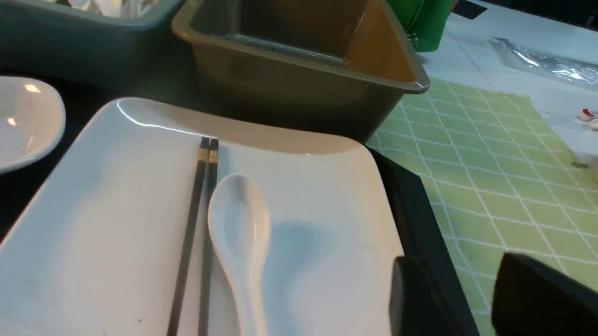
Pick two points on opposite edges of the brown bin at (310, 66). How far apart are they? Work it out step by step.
True span ~ 20.8 cm
Edges: (198, 70), (423, 70)
Apparent span = 423 - 198 = 225 px
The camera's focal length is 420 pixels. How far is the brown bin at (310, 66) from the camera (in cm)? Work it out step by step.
Depth = focal length * true span / apparent span = 420 * 20.8 / 225 = 38.8 cm
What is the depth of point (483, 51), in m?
0.852
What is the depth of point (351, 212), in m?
0.351
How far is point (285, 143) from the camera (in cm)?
39.1
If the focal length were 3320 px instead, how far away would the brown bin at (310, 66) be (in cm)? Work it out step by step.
Depth = focal length * true span / apparent span = 3320 * 20.8 / 225 = 306.9 cm
